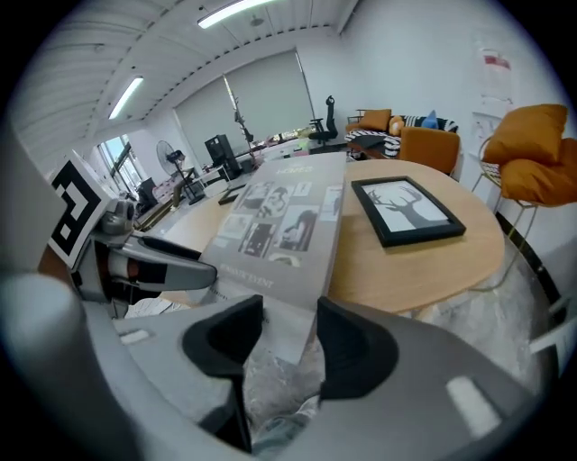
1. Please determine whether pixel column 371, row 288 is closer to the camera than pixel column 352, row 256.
yes
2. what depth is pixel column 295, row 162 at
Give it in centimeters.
The camera is 18.0 cm from pixel column 295, row 162.
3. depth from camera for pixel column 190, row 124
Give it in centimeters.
I'd say 263.5 cm.
